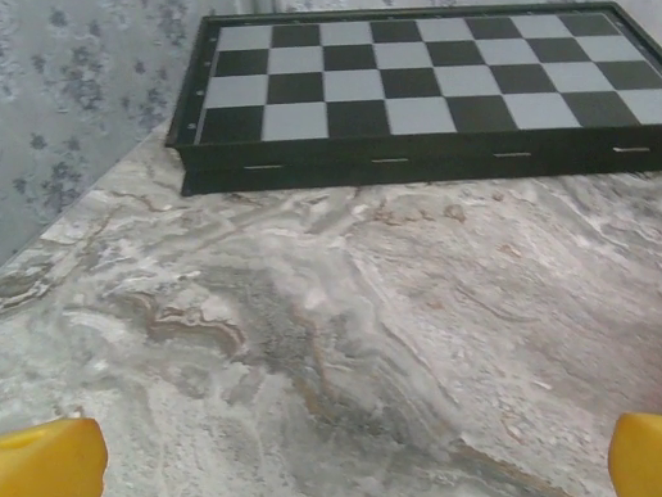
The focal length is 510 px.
Question: For the log: distance between the surface at (x=653, y=339) and the surface at (x=60, y=279)?
[A] 0.329 m
[B] 0.700 m
Answer: [A] 0.329 m

Question: Hey, which is nearer the camera, the surface at (x=60, y=279) or the surface at (x=53, y=129)?
[A] the surface at (x=53, y=129)
[B] the surface at (x=60, y=279)
Answer: [B] the surface at (x=60, y=279)

Question: How far does the surface at (x=653, y=339) lie from the point of view of this shot?
[A] 0.119 m
[B] 0.252 m
Answer: [B] 0.252 m

